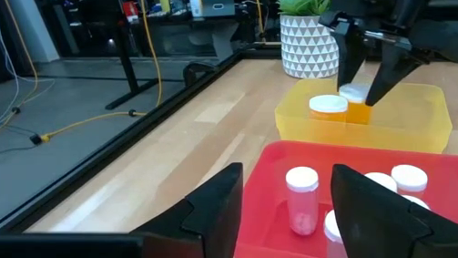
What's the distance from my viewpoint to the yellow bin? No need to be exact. Roughly 38 cm
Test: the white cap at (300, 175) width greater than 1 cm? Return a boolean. True
